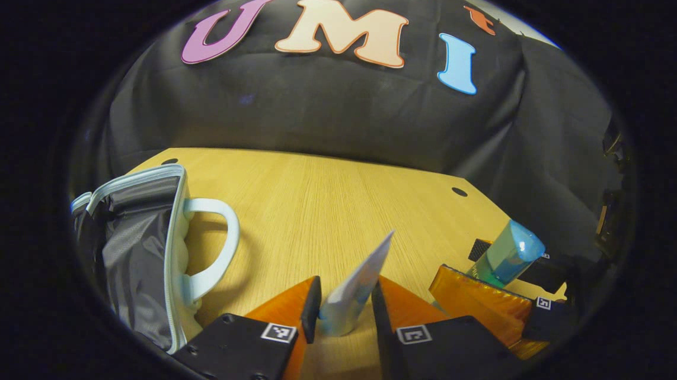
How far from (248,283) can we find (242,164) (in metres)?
0.340

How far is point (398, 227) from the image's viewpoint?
282mm

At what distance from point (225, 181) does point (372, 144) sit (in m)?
0.375

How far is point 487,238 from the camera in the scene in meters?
0.274

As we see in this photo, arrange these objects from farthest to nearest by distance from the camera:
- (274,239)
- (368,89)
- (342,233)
(368,89) > (342,233) > (274,239)

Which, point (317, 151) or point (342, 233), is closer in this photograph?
point (342, 233)

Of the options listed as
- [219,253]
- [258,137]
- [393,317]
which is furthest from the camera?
[258,137]

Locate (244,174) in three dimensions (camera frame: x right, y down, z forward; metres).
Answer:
(-0.201, -0.040, 0.369)

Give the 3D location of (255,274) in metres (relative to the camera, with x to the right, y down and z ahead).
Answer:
(-0.090, 0.099, 0.169)

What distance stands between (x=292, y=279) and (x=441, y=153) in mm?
554

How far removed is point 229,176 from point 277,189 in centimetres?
12.3

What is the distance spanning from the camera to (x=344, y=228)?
0.264 meters

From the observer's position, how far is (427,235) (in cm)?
27.1

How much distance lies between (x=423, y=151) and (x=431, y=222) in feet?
0.968

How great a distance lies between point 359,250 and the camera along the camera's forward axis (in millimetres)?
228

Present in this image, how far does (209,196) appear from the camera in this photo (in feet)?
0.915

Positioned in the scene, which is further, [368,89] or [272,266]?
[368,89]

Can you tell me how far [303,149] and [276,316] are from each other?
473 mm

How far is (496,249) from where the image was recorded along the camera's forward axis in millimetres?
86

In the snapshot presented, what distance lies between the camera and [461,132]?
475 millimetres

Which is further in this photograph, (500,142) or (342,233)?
(500,142)

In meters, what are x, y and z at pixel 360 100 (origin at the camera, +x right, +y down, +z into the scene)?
(0.050, -0.258, 0.428)

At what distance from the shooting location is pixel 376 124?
464 mm
